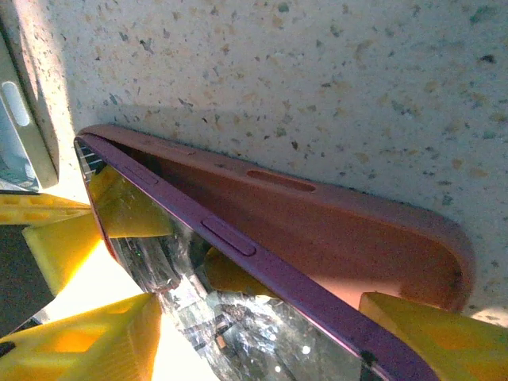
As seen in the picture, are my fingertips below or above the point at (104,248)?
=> below
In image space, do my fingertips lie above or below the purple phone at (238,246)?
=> below
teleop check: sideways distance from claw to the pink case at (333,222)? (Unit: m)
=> 0.020m to the right
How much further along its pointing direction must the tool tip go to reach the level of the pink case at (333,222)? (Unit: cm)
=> approx. 0.6cm
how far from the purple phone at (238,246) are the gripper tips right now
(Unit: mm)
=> approx. 27mm
